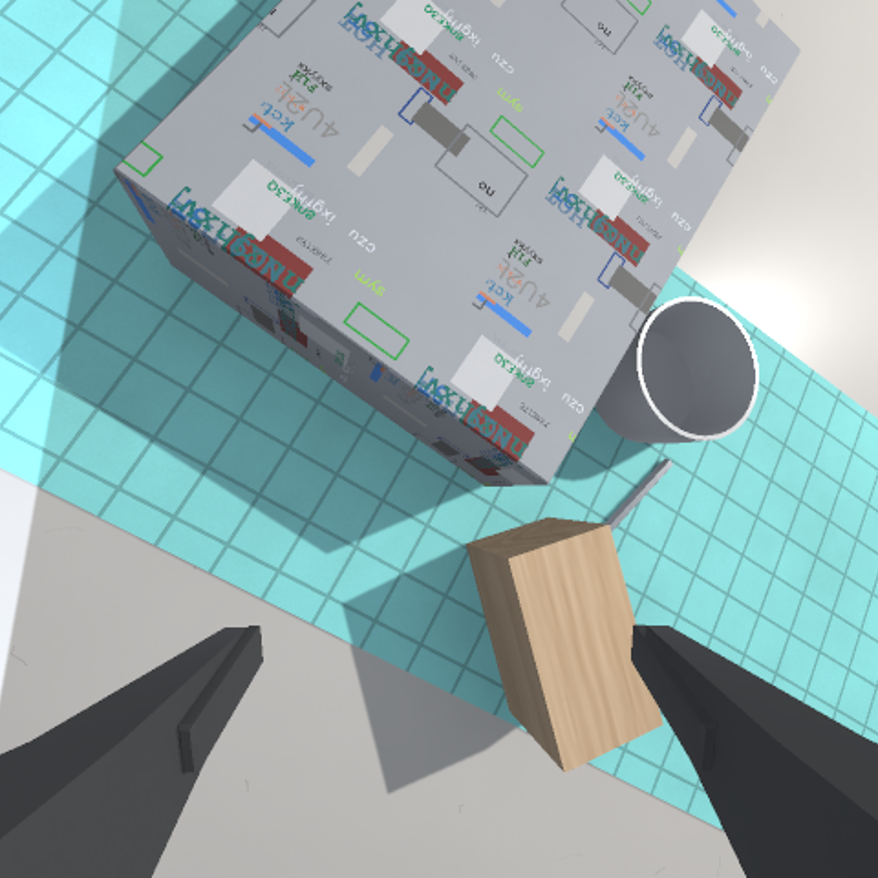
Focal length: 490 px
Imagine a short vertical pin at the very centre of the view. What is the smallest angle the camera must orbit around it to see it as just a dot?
16 deg
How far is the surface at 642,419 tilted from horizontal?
88 deg
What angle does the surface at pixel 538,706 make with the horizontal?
89 deg
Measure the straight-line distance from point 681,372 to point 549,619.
0.13 metres
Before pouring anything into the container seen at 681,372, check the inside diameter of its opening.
0.05 metres
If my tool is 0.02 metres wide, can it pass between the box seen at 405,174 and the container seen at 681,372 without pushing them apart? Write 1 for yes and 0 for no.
0
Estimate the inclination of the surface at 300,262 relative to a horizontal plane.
0 deg
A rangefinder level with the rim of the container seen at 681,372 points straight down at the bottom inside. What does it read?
0.03 metres
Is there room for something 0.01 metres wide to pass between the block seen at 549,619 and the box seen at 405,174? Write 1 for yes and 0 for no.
1
